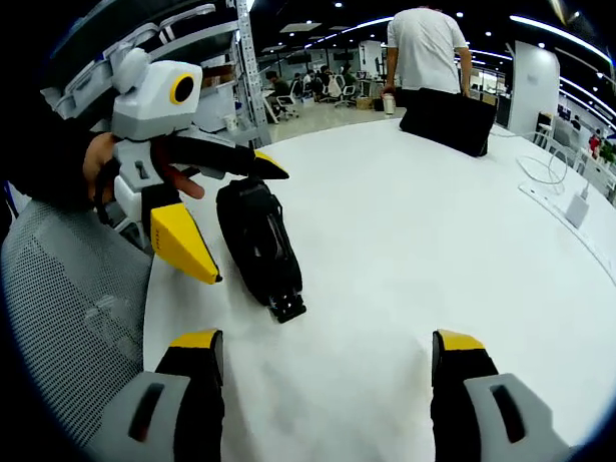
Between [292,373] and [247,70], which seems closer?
[292,373]

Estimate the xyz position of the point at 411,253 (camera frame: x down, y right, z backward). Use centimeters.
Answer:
(2.1, 9.7, -18.3)

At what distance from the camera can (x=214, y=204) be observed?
12.31 inches

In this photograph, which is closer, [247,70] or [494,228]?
[494,228]

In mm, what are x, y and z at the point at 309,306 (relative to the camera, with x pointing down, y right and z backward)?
(60, 0, -163)

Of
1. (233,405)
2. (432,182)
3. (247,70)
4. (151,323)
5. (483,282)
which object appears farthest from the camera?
(247,70)

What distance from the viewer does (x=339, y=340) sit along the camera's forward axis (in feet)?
0.450

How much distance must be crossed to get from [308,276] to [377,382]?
10.7 cm

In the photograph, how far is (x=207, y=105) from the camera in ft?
2.851

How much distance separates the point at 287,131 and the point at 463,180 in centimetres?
319.2

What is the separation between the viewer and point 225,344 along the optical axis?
14.5 cm

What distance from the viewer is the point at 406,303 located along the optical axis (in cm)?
14.8

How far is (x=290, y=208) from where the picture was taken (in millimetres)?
267

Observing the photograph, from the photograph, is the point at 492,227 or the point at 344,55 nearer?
the point at 492,227

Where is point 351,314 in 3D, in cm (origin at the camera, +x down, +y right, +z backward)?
(6.4, 3.2, -15.1)

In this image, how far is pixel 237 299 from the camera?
178mm

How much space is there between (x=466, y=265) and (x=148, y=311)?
0.335m

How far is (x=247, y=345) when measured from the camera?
0.143 m

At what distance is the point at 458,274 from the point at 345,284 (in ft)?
0.347

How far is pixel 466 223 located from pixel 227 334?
10.63 inches

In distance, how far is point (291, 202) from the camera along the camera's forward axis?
27.7 cm

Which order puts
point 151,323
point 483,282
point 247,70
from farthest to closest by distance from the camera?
point 247,70 → point 151,323 → point 483,282

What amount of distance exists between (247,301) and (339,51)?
6060 mm
